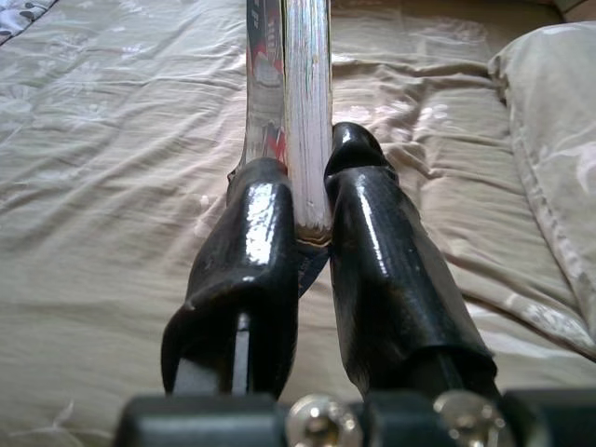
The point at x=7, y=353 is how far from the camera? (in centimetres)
31.9 cm.
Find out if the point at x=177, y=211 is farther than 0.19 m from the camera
Yes.
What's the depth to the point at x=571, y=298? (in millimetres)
342 mm.
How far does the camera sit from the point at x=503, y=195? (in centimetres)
43.8 cm.
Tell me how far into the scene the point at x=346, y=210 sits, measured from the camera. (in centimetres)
7.0 cm.
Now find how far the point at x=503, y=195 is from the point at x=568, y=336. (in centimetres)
18.0 cm.
